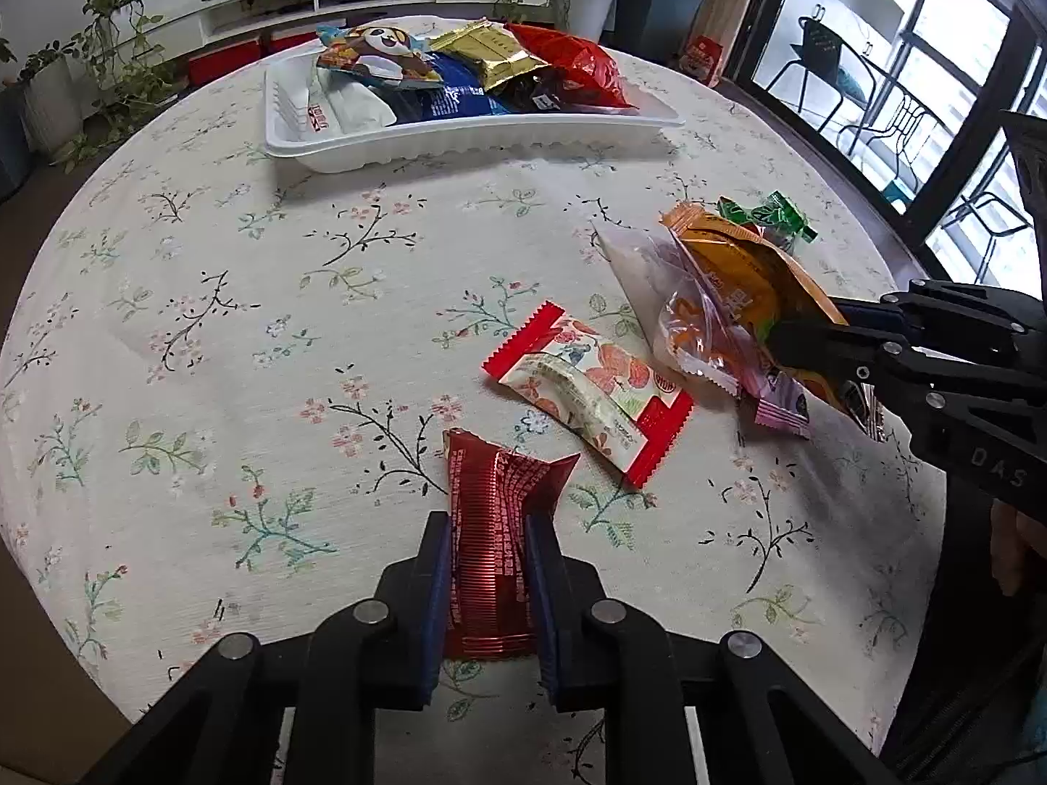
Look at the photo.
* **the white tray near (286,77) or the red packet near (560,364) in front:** The red packet.
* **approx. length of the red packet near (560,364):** 3 inches.
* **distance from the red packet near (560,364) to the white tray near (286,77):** 14 inches.
